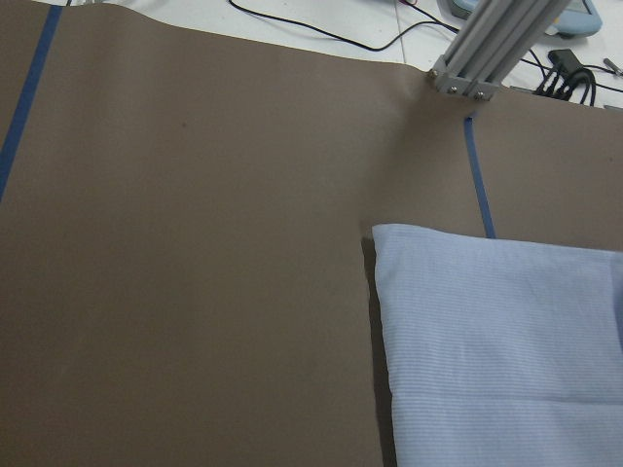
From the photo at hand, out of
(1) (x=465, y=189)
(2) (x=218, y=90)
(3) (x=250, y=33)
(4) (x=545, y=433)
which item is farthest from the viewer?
(3) (x=250, y=33)

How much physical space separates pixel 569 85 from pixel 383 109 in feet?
1.212

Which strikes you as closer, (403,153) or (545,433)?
(545,433)

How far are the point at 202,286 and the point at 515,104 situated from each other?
394mm

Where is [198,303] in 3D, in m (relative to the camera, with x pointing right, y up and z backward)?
(-0.078, -0.046, -0.311)

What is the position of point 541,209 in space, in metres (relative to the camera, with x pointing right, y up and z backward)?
(0.222, 0.026, -0.438)

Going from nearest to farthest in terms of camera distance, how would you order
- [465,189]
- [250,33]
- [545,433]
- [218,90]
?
[545,433] < [218,90] < [465,189] < [250,33]

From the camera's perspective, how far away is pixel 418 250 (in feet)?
1.226

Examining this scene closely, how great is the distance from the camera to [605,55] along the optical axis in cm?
80.0

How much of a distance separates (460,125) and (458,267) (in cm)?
16.1

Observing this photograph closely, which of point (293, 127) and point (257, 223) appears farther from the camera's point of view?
point (293, 127)

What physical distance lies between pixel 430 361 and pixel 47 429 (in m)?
0.251

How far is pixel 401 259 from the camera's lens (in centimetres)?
36.6

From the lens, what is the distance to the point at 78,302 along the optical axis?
29.1 centimetres

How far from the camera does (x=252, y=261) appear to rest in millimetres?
335

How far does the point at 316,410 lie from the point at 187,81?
289mm

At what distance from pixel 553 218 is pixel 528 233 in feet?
0.131

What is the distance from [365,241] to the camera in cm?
36.9

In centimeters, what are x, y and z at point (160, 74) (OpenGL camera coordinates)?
(-13.0, 13.9, -38.8)

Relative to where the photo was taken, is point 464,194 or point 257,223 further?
point 464,194

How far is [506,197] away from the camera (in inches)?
17.05

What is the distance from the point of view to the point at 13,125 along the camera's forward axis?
1.093 ft

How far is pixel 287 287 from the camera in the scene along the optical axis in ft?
1.094
